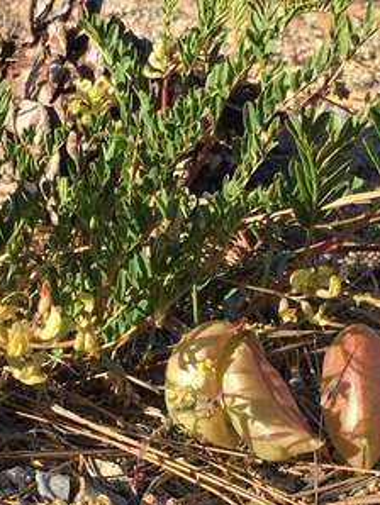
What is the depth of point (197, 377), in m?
0.241
